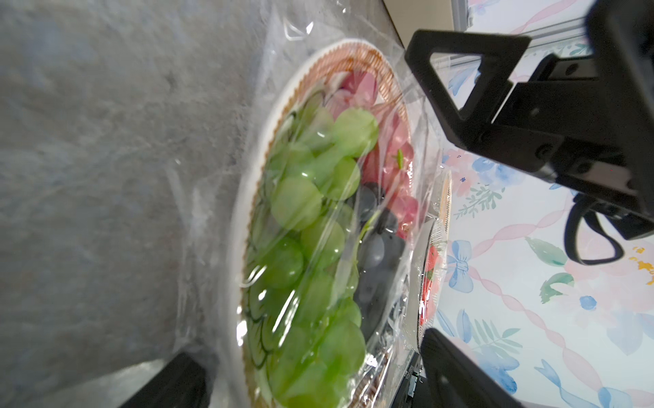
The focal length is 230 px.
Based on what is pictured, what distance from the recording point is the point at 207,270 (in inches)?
3.59

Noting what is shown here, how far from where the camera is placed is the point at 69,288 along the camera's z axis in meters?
0.060

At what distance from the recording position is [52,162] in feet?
0.184

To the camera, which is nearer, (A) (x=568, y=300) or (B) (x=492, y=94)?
(B) (x=492, y=94)

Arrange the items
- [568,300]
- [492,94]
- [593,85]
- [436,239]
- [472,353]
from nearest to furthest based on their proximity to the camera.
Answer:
[593,85] < [492,94] < [436,239] < [568,300] < [472,353]

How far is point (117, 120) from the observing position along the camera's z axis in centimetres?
6.5

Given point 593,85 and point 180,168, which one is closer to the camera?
point 180,168

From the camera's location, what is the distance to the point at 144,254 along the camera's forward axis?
0.073m

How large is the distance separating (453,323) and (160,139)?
844mm

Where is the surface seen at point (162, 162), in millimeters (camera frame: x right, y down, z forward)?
(-53, -14, 75)

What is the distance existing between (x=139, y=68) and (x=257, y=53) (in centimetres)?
4.9

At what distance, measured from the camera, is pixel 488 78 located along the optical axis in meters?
0.145

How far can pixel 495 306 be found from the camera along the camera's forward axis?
2.103 ft

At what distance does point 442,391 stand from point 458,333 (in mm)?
768

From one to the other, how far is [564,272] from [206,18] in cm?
83.7

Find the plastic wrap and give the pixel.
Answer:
(329, 226)

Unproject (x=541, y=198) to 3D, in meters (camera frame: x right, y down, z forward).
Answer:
(0.572, -0.022, 0.595)

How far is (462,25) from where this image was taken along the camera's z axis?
25.2cm
